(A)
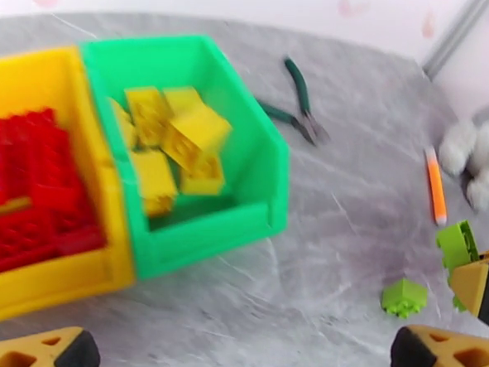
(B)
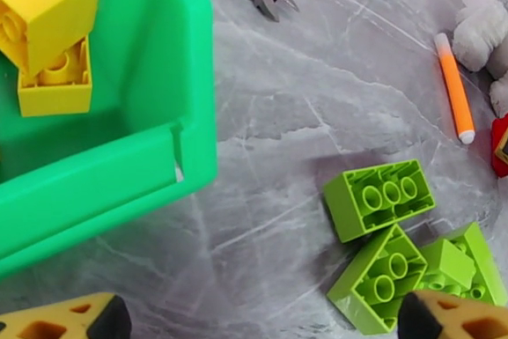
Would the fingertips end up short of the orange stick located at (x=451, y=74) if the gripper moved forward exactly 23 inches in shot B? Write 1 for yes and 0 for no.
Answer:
0
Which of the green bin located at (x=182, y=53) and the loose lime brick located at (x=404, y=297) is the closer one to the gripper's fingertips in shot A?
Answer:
The loose lime brick
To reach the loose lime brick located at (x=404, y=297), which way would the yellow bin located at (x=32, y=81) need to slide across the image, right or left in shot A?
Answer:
Right
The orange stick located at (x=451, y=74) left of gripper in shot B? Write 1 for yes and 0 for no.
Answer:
0
